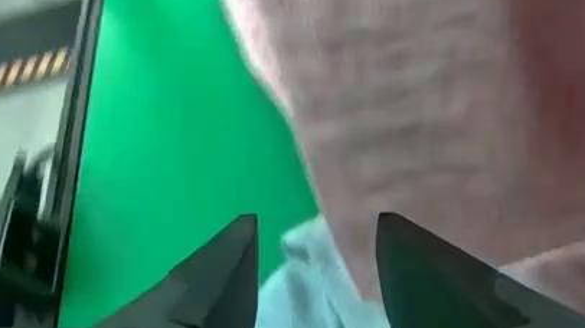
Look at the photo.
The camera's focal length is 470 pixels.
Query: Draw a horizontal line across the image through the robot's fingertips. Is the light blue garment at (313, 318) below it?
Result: Yes.
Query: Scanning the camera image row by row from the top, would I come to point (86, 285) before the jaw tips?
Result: No.
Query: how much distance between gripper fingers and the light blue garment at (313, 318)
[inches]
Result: The light blue garment at (313, 318) is 4 in away.
